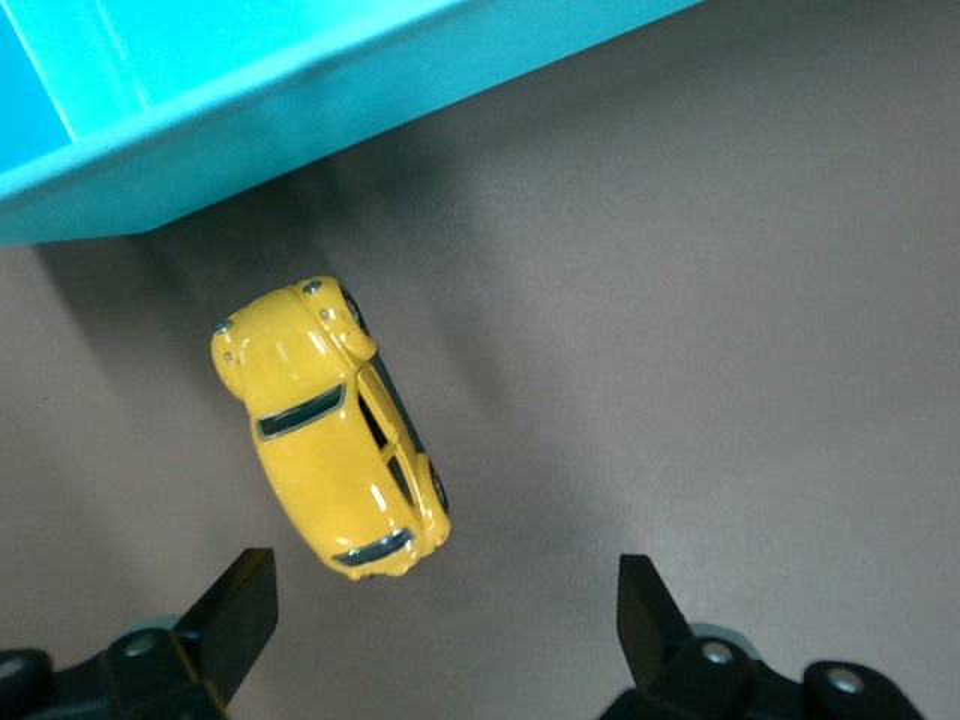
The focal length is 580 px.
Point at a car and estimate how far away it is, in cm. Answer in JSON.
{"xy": [330, 452], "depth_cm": 17.5}
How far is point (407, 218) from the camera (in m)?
0.20
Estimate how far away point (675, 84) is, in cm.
19.2
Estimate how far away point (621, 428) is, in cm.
21.3
